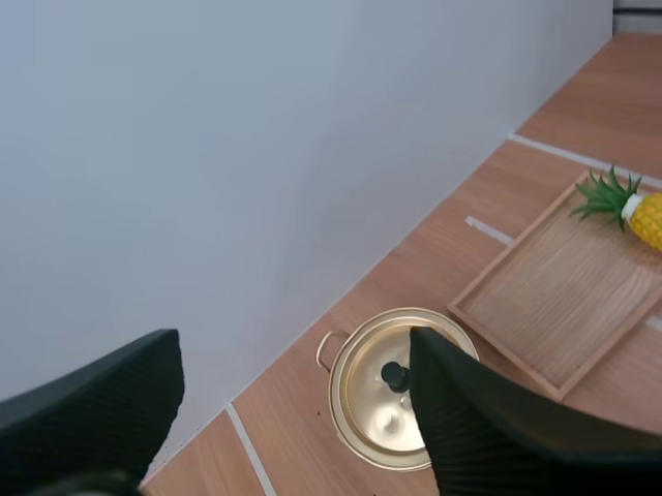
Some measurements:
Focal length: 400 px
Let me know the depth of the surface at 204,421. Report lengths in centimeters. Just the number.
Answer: 59.2
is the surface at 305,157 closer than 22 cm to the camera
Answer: No.
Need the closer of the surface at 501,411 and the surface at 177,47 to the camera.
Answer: surface at 501,411
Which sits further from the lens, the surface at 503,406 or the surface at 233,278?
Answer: surface at 233,278
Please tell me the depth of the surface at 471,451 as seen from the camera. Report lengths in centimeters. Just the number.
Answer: 7.4
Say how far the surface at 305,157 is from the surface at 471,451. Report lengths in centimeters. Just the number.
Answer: 41.9
